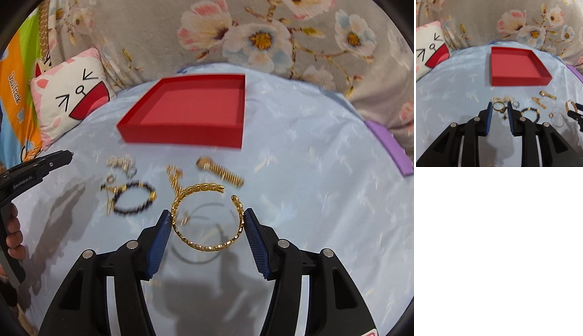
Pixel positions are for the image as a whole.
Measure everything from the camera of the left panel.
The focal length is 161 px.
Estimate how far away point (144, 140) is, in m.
0.29
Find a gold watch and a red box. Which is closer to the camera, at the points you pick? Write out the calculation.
Gold watch: pixel (220, 172), depth ≈ 23.1 cm
Red box: pixel (181, 134), depth ≈ 26.1 cm
Comparison: 23.1 < 26.1
Answer: gold watch
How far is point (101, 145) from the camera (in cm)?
31.6
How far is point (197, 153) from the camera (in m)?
0.27
